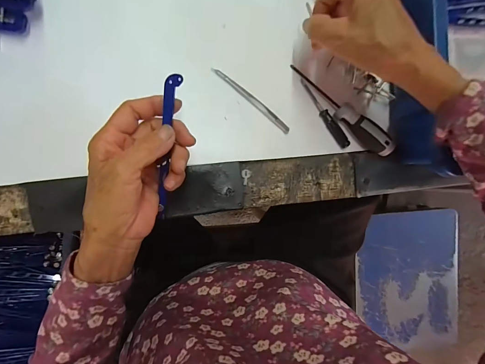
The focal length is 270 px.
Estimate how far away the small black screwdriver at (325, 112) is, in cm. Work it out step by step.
Opposite edges: (300, 78), (347, 147)
True span parallel to the image plane ≈ 9.6 cm
Span in the image = √((347 − 300)² + (147 − 78)²) = 83 px
Distance from the camera = focal length × true span ÷ span in the image = 270 × 9.6 ÷ 83 = 31.2 cm
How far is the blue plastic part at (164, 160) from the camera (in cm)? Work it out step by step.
Opposite edges: (178, 73), (159, 214)
True span parallel to the image plane ≈ 12.3 cm
Span in the image = √((178 − 159)² + (214 − 73)²) = 142 px
Distance from the camera = focal length × true span ÷ span in the image = 270 × 12.3 ÷ 142 = 23.4 cm
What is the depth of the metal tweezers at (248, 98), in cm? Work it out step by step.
Opposite edges: (213, 68), (288, 132)
True span parallel to the image plane ≈ 11.1 cm
Span in the image = √((288 − 213)² + (132 − 68)²) = 99 px
Distance from the camera = focal length × true span ÷ span in the image = 270 × 11.1 ÷ 99 = 30.3 cm
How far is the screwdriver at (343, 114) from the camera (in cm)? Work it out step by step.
Opposite edges: (290, 65), (392, 152)
True span parallel to the image plane ≈ 15.2 cm
Span in the image = √((392 − 290)² + (152 − 65)²) = 134 px
Distance from the camera = focal length × true span ÷ span in the image = 270 × 15.2 ÷ 134 = 30.6 cm
